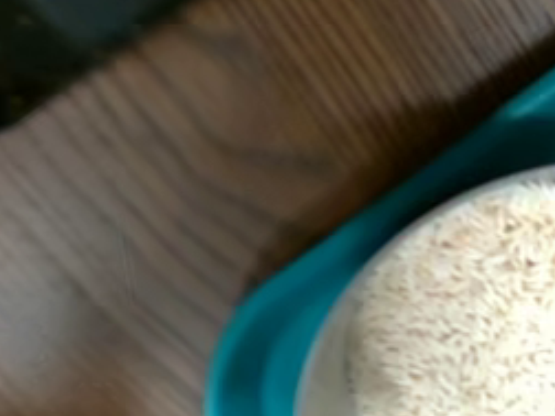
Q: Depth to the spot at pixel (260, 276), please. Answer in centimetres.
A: 19.8 cm
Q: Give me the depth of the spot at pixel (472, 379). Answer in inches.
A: 7.3 in
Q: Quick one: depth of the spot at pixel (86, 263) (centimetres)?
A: 20.2 cm
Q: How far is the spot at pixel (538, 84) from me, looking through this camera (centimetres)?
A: 16.4 cm
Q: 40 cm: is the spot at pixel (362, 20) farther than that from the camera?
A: No
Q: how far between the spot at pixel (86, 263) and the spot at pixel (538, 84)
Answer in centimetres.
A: 12.6 cm
